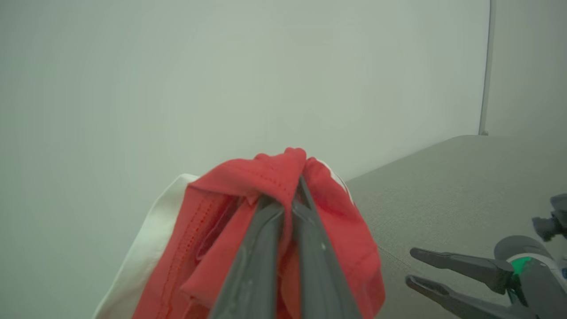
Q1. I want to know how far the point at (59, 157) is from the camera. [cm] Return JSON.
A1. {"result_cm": 41.0}

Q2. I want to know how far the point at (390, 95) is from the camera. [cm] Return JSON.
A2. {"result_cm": 82.0}

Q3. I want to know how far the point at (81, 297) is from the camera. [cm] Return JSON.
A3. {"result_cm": 49.9}

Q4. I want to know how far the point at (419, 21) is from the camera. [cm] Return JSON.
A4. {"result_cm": 77.9}

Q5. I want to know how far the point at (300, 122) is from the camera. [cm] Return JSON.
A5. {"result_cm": 68.9}

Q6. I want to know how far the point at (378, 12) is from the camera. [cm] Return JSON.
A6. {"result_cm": 68.5}

